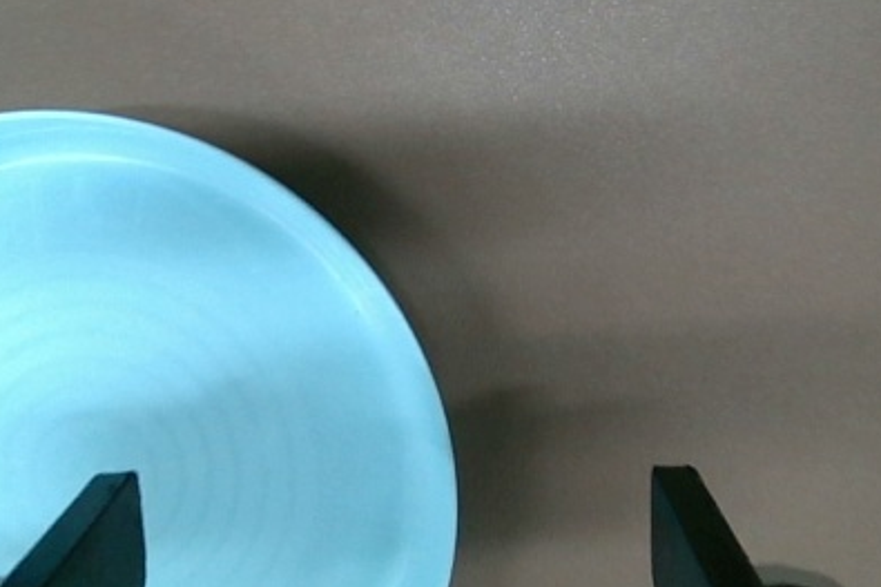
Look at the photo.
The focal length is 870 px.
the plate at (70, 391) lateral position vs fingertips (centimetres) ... 8.7 left
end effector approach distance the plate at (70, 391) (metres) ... 0.057
